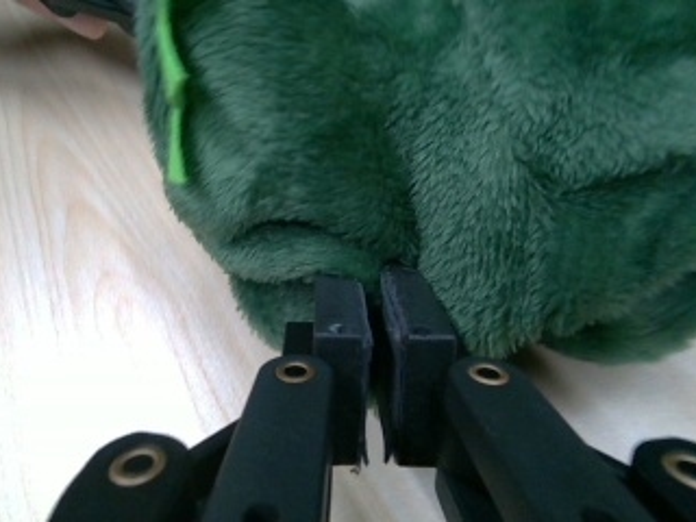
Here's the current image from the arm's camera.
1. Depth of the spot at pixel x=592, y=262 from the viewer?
4in
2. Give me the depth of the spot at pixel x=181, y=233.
6in
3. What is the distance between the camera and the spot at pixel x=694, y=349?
5in
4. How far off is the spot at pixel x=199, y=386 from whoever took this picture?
5in
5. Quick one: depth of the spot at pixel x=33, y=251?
6in
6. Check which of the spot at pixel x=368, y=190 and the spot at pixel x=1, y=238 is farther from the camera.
the spot at pixel x=1, y=238
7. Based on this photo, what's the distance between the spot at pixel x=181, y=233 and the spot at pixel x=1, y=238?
3in
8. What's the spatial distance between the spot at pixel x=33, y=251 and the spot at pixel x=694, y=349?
8in
